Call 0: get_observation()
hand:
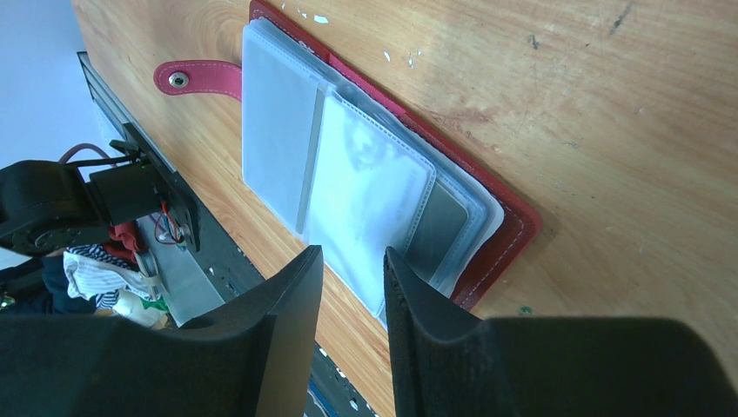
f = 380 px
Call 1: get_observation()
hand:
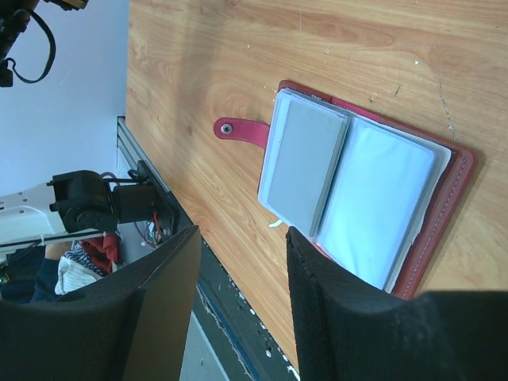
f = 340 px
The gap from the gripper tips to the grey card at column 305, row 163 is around 4 inches.
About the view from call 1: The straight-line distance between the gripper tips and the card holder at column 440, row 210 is 4 inches.
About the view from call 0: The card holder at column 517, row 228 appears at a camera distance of 4 inches.
